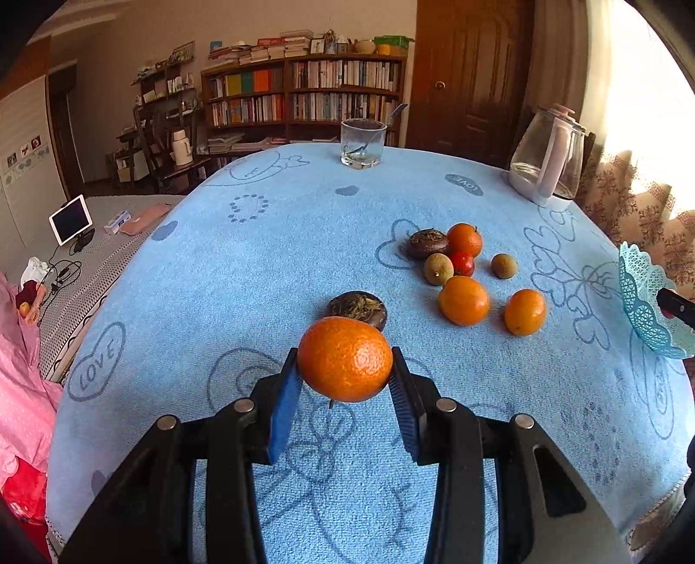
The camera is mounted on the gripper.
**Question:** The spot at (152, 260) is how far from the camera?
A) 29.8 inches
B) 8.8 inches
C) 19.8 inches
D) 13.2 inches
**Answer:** B) 8.8 inches

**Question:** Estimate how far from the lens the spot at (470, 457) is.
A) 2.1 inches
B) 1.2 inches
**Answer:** A) 2.1 inches

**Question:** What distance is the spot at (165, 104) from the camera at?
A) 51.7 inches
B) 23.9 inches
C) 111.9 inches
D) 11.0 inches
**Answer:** A) 51.7 inches

